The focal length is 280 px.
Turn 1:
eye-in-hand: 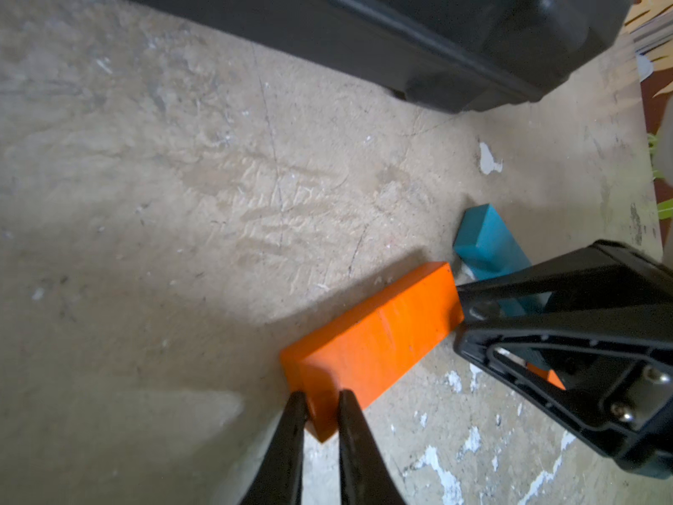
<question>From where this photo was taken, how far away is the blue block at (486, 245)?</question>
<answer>The camera is 16.0 cm from the blue block at (486, 245).</answer>
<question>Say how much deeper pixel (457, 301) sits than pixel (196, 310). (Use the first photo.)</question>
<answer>Around 5.4 cm, I think.</answer>
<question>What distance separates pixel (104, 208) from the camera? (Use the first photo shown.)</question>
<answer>Roughly 7.7 cm.</answer>
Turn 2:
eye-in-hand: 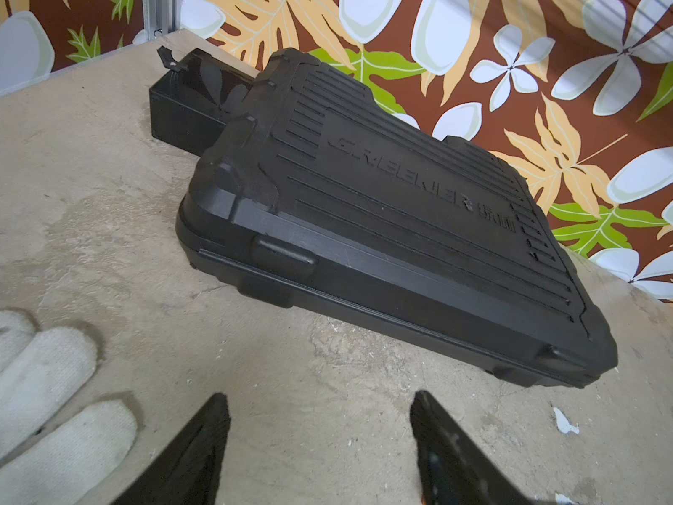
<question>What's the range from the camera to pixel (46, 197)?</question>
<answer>Roughly 18.9 cm from the viewpoint.</answer>
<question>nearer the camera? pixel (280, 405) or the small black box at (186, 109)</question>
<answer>The closer one is pixel (280, 405).</answer>
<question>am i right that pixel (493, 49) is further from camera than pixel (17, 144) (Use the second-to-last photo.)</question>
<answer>Yes.</answer>
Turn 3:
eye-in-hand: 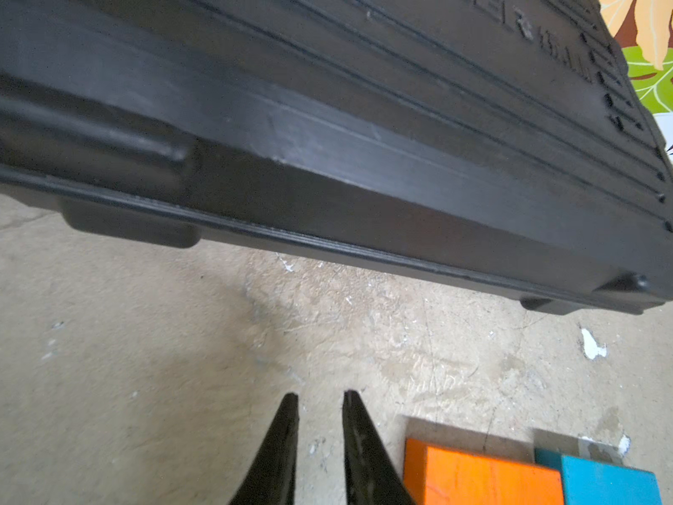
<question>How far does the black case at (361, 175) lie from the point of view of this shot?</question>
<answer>Its depth is about 7.9 cm.</answer>
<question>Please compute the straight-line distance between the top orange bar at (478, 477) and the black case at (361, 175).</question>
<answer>Best guess: 14.0 cm.</answer>
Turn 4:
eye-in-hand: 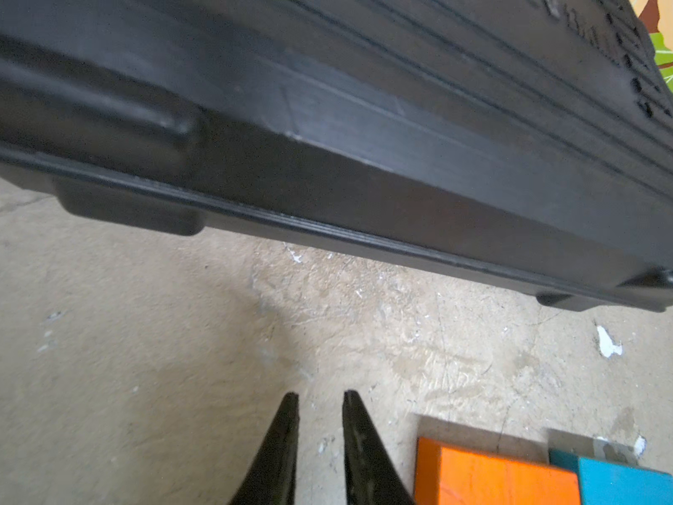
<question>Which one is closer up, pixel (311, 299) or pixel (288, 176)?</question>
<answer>Pixel (288, 176) is closest.</answer>
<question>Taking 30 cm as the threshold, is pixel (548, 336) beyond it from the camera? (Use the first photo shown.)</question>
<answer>No.</answer>
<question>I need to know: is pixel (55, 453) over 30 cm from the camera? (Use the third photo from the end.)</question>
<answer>No.</answer>
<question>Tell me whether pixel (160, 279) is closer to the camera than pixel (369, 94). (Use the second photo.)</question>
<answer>Yes.</answer>
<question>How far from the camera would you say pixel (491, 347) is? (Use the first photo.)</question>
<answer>The camera is 12.7 cm from pixel (491, 347).</answer>
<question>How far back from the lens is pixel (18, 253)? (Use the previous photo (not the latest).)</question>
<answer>9.5 cm.</answer>
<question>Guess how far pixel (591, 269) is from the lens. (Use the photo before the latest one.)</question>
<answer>The camera is 13.4 cm from pixel (591, 269).</answer>
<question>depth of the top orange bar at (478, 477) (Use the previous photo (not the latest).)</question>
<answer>Looks like 13.3 cm.</answer>
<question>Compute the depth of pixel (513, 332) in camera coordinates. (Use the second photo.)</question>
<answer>About 21.6 cm.</answer>
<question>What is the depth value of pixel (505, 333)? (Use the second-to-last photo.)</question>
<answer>Looks like 18.9 cm.</answer>
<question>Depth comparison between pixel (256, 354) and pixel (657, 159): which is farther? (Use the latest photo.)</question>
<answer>Pixel (657, 159), I'd say.</answer>
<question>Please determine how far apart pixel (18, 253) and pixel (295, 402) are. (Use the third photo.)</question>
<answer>10.8 cm or so.</answer>
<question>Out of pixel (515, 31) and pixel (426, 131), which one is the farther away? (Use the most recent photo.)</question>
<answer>Farther: pixel (515, 31)</answer>
